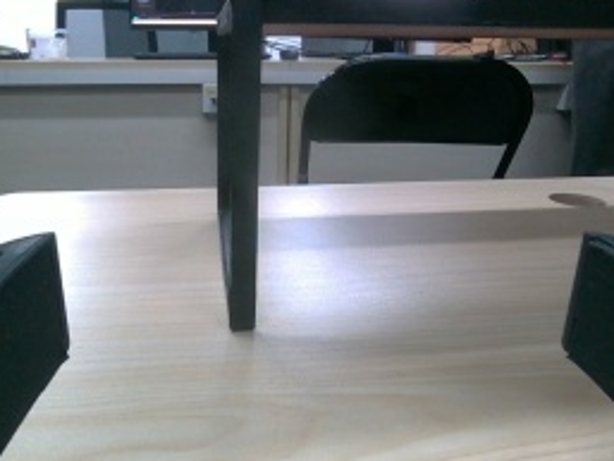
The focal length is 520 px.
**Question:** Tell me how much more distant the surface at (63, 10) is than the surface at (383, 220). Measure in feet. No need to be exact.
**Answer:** About 5 feet

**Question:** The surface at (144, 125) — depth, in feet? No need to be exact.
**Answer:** About 5 feet

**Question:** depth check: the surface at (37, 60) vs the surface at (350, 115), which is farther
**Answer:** The surface at (37, 60)

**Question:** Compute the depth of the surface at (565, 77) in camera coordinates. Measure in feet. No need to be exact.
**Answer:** About 5 feet

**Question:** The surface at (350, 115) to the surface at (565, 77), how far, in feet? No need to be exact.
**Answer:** About 3 feet

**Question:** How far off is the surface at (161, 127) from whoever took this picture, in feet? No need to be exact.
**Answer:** About 5 feet

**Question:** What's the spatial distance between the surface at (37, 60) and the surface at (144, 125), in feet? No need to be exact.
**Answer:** About 1 foot

